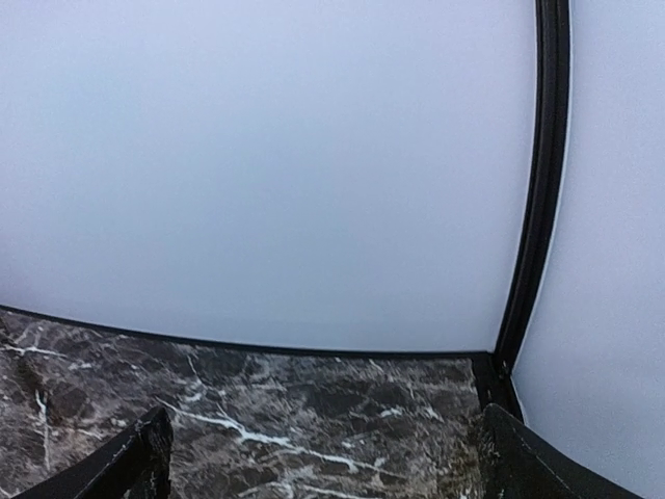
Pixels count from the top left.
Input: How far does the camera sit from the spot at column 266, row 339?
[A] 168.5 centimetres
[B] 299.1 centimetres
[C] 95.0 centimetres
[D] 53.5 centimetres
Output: [D] 53.5 centimetres
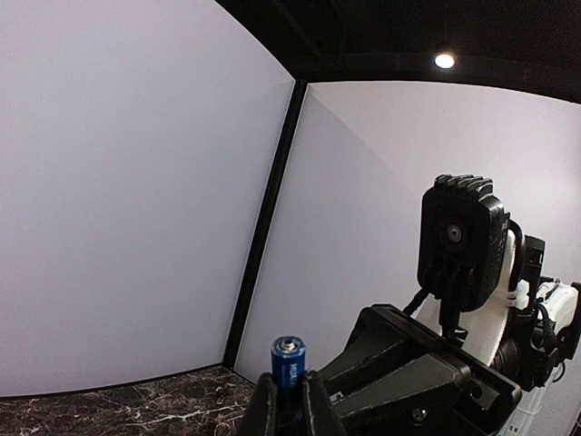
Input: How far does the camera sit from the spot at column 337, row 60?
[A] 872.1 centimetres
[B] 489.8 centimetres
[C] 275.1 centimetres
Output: [C] 275.1 centimetres
